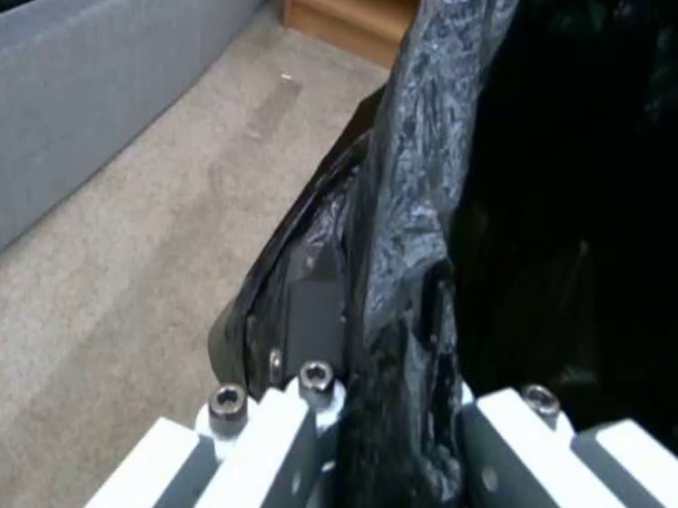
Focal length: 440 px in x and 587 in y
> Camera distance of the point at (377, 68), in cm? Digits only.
103.9
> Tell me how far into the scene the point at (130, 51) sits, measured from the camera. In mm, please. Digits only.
607
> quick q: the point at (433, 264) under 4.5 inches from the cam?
yes
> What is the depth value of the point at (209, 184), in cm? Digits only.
66.6
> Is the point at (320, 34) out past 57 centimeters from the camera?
yes
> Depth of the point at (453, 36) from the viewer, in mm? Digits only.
104
